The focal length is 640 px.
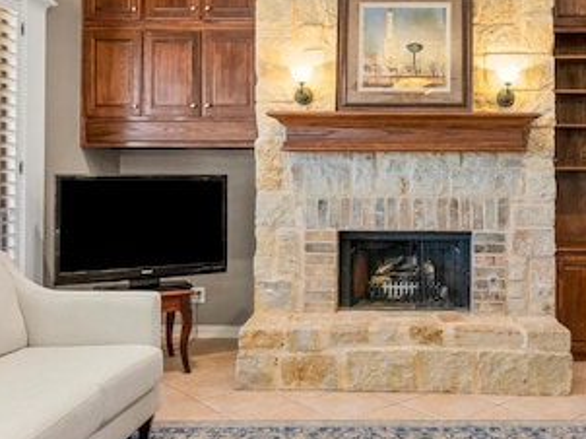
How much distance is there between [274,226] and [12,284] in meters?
1.58

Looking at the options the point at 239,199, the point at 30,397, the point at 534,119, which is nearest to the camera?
the point at 30,397

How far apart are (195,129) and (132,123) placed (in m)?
0.43

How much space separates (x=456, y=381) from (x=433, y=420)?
47 cm

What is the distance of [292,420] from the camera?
11.3ft

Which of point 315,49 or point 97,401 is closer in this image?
point 97,401

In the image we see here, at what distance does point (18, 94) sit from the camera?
4101 mm

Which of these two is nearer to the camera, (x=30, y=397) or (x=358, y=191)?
(x=30, y=397)

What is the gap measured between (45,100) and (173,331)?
5.90 ft

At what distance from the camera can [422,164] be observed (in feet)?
13.4

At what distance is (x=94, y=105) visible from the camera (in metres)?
4.66

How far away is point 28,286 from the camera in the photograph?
3387 millimetres

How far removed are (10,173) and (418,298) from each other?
2.66 metres

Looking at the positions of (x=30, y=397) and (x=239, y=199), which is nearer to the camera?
(x=30, y=397)

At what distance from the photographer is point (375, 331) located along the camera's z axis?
12.7 feet

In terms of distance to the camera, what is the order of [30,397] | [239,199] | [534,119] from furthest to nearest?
1. [239,199]
2. [534,119]
3. [30,397]

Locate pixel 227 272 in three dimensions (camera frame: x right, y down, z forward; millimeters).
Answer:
(-459, 390, 4995)

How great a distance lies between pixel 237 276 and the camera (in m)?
4.98

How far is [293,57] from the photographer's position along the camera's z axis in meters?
4.20

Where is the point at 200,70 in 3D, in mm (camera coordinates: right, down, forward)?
(-613, -1034, 4517)

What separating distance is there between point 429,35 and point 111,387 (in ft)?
9.04

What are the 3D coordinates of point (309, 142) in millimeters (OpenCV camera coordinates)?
(122, -496, 4108)

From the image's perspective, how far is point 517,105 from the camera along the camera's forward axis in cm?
397
